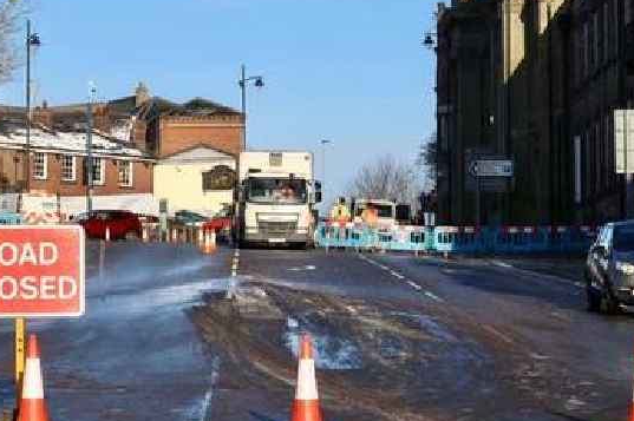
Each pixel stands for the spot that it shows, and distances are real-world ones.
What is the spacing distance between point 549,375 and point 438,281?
58.8 feet

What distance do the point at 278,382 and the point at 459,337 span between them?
548 centimetres

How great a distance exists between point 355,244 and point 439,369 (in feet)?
137

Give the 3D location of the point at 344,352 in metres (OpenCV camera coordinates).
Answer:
(0.35, 1.85, 20.82)

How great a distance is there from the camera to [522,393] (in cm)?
1664

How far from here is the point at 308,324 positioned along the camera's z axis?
24272mm

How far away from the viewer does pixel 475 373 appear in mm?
18608

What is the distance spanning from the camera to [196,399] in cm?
1620

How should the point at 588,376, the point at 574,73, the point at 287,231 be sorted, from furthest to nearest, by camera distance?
1. the point at 574,73
2. the point at 287,231
3. the point at 588,376

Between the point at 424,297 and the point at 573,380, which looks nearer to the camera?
the point at 573,380

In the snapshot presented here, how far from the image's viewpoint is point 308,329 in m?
23.6

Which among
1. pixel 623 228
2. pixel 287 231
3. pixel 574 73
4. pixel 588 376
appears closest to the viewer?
pixel 588 376

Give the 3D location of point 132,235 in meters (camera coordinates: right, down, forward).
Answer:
(-8.54, 1.15, 73.96)

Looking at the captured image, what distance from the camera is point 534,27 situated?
7939cm

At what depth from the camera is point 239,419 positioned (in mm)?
14648

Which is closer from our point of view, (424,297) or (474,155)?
(424,297)

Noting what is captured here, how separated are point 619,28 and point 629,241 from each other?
34.1 m

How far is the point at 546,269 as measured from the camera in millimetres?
45344

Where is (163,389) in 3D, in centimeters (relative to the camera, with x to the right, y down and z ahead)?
(-164, 192, 1703)

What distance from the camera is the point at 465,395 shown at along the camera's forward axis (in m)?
16.6

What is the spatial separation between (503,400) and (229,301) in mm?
12345

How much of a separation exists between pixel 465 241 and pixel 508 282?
2313 cm

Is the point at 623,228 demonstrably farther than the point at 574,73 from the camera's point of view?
No
